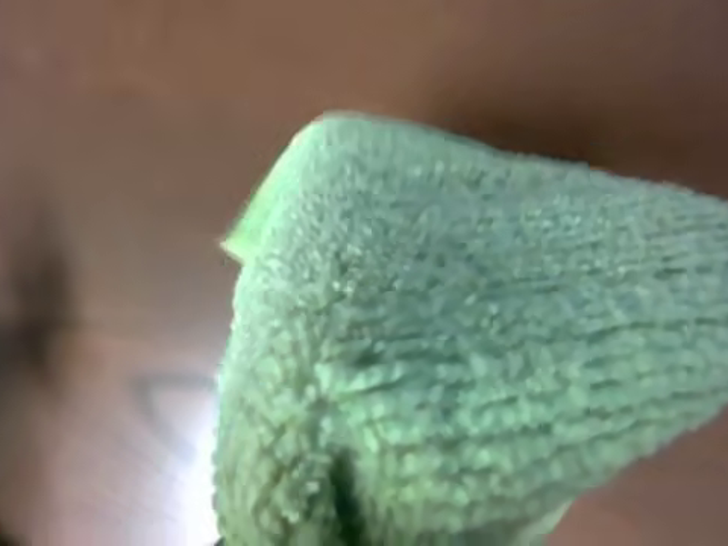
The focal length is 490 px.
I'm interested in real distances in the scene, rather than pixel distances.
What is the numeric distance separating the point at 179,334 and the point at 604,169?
0.31 metres

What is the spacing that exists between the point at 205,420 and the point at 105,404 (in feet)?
0.28

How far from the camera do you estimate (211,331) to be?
1.154 feet

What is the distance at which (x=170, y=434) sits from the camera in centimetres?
35.2

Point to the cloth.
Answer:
(469, 334)

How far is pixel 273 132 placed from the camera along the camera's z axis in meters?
0.35

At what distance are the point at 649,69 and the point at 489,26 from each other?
0.10 meters

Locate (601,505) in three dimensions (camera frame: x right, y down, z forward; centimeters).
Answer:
(14.1, 13.9, 29.8)

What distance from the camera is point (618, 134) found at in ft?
1.02

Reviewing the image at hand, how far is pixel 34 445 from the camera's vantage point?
373 mm

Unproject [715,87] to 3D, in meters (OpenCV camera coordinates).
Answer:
(0.212, -0.112, 0.303)

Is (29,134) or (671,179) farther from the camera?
(29,134)

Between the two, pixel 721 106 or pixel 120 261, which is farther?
pixel 120 261

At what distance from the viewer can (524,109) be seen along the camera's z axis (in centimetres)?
32.3

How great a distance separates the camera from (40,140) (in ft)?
1.29

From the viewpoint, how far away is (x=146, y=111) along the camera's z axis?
1.231 ft

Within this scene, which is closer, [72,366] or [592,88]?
[592,88]

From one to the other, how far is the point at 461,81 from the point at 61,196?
12.64 inches
